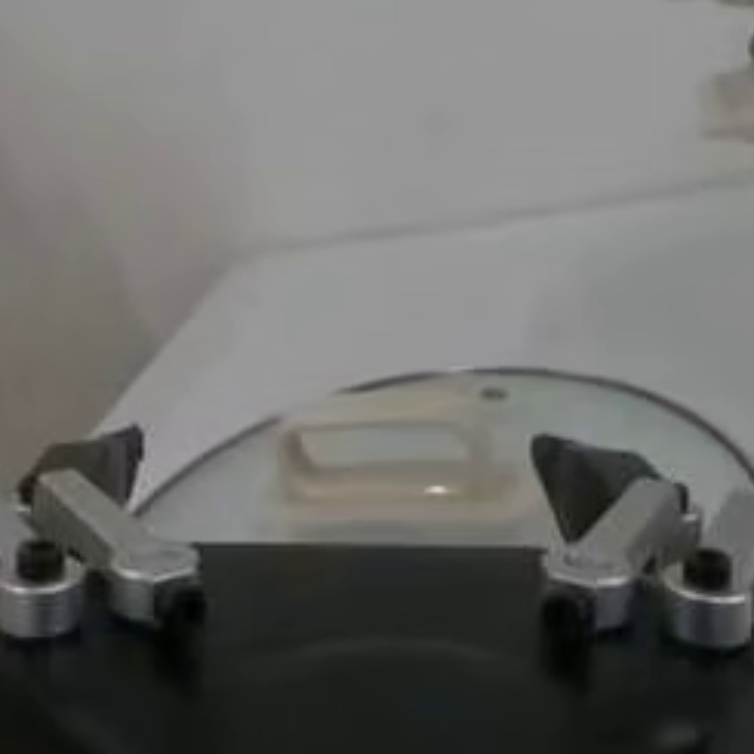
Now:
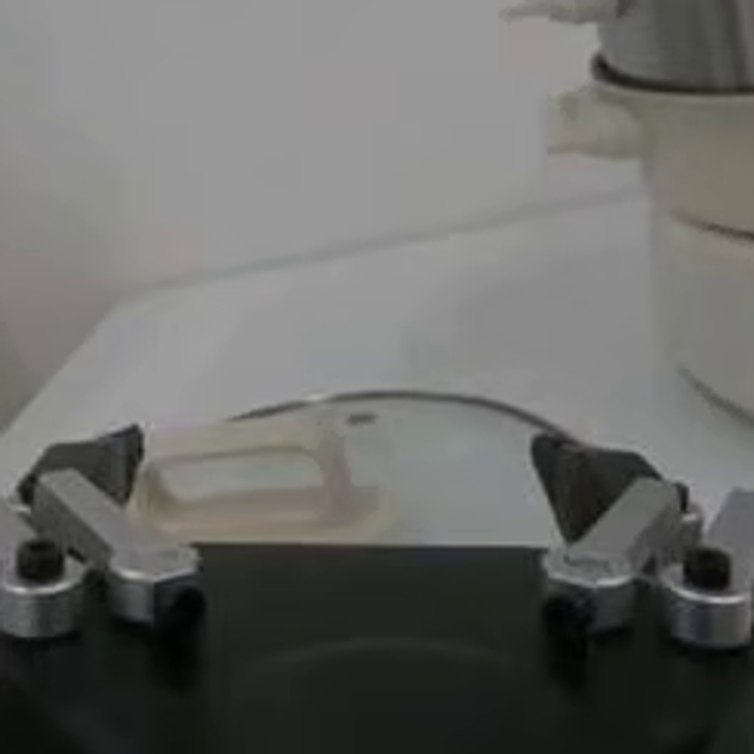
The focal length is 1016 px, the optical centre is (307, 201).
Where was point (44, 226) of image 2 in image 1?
[167, 185]
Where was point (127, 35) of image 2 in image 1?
out of view
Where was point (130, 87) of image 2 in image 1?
[257, 52]
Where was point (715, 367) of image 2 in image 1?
out of view
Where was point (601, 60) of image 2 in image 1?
out of view
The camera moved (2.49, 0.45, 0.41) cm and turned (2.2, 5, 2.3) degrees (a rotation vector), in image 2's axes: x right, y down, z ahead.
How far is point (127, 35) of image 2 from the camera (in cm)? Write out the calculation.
Match in image 1: out of view, so can't triangulate
Depth by eye ≈ 77.5 cm
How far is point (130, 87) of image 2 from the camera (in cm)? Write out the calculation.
Match in image 1: (257, 52)
Lens distortion: small
Without the rotation = (257, 52) rotated by (-2.2, -5, -2.3) degrees = (163, 94)
Shift in x = 163 - 130 = 33 px
Pixels from centre = 163 - 307 = -144 px
Depth = (focal length · move right - pixels from centre · move ahead) / shift = (1016 · 2.49 - (-144) · 0.41) / 33 = (2529.84 - (-59.04)) / 33 = 2588.88 / 33 = 78.5 cm
